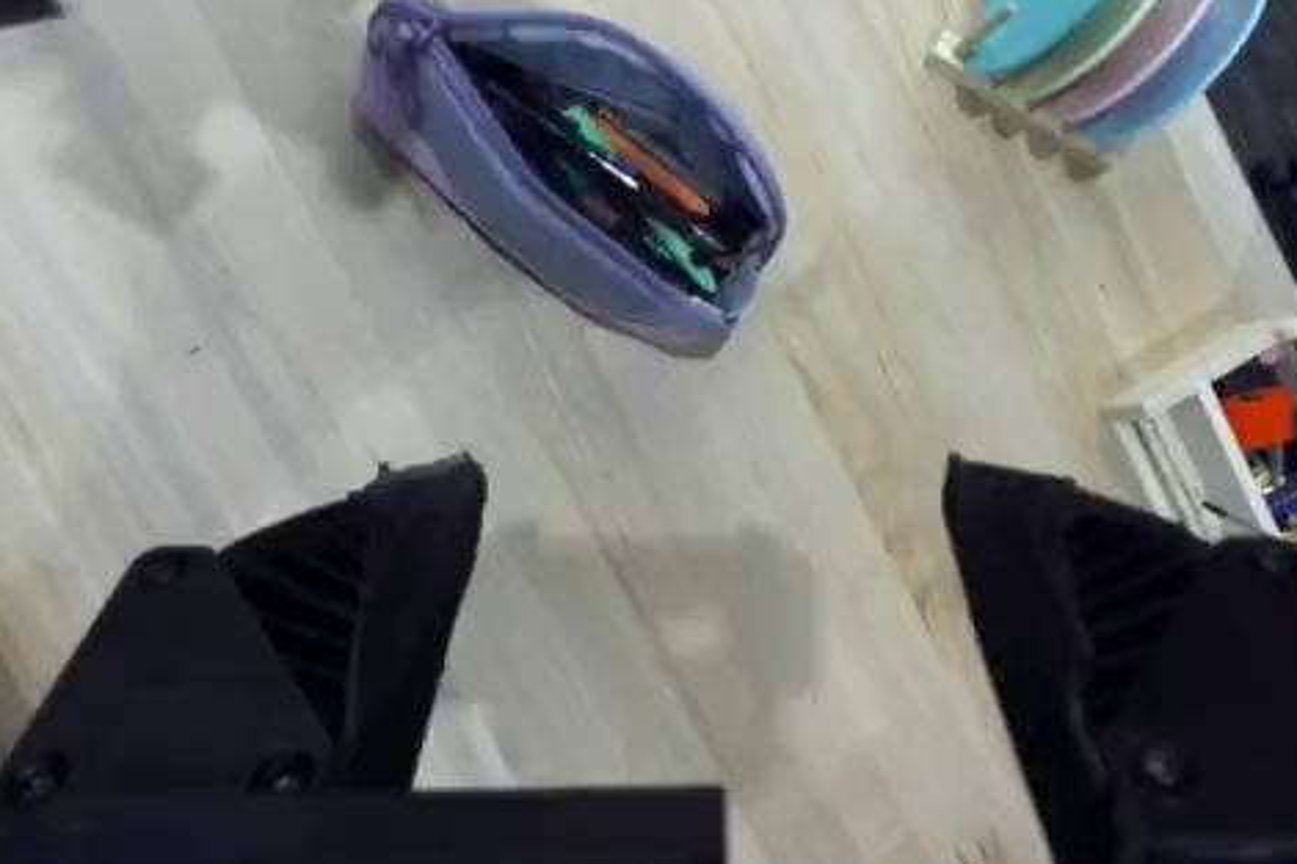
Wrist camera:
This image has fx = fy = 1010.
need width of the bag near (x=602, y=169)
Close to 11.8 cm.
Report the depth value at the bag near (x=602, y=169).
Its depth is about 49.4 cm.
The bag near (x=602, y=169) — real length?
About 20.7 cm.
